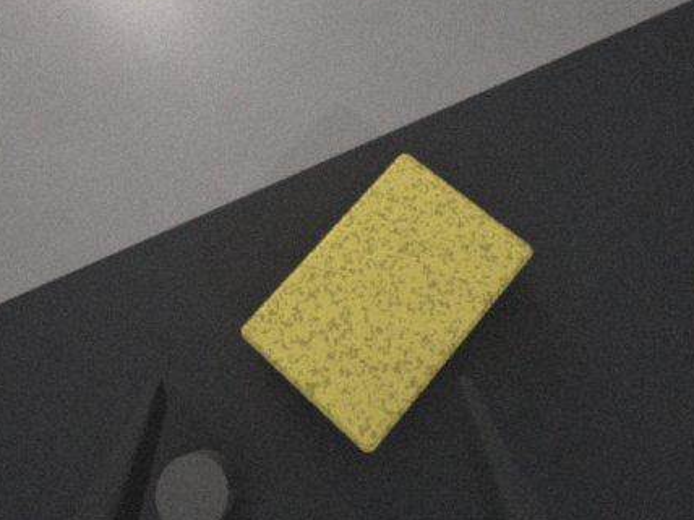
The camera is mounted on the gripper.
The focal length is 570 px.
How far forward along the gripper's axis does the sponge sit relative to the gripper's fingertips? Use millimeters. -> 76
How far forward along the gripper's axis does the cylinder sit relative to the gripper's fingertips? Use millimeters. -> 34
How far forward along the gripper's axis does point column 424, row 125 sit relative to the gripper's fingertips? Use millimeters. -> 164
How far forward along the gripper's axis does point column 197, row 13 sit relative to the gripper's fingertips? Use millimeters. -> 222
